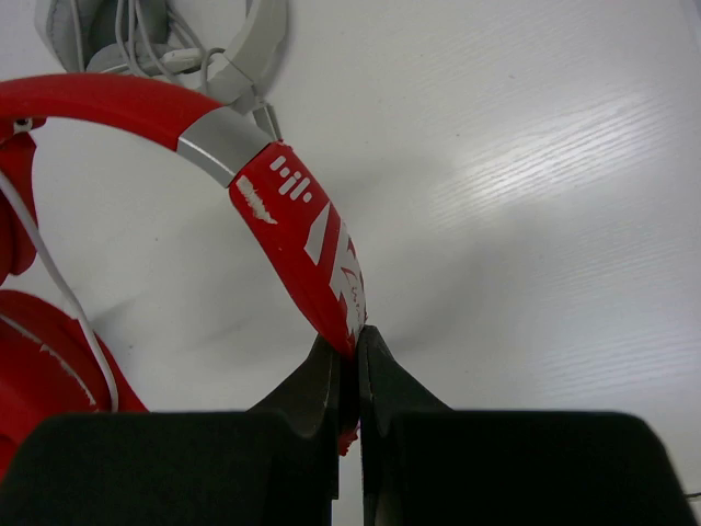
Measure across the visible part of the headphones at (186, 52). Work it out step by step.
True size: about 18.2 cm
Endpoints: (53, 52), (272, 52)
Size in pixels = 272 - 53 = 219 px
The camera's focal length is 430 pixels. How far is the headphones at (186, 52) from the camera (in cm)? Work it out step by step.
Distance = focal length * true size / size in pixels = 430 * 18.2 / 219 = 35.7 cm
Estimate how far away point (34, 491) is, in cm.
3.0
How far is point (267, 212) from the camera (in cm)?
9.5
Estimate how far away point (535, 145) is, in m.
0.33
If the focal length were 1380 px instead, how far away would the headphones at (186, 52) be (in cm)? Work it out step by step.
Distance = focal length * true size / size in pixels = 1380 * 18.2 / 219 = 114.7 cm
